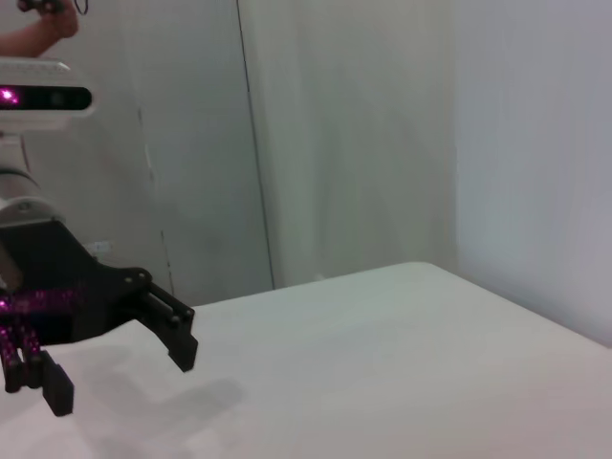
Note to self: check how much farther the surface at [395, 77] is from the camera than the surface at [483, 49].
around 1.7 feet
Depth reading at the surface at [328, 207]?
around 5.4 feet
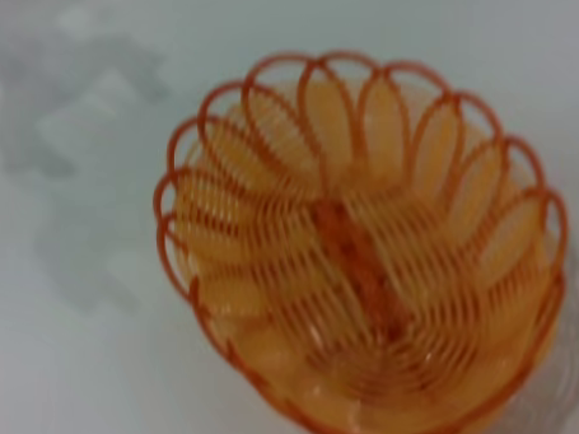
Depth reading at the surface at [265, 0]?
around 1.6 feet
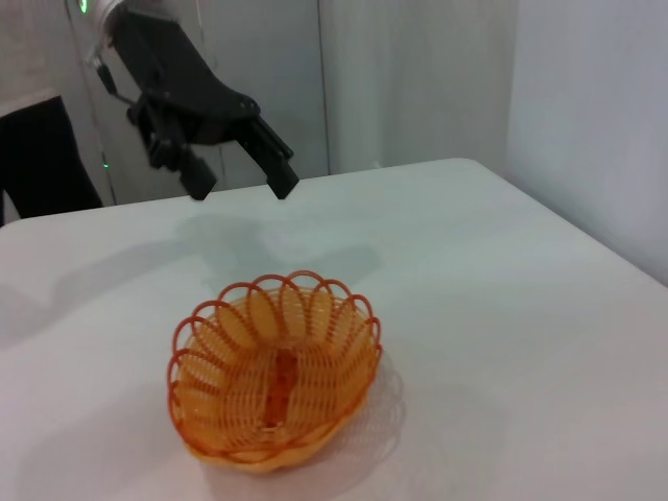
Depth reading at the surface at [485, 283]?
around 2.0 feet
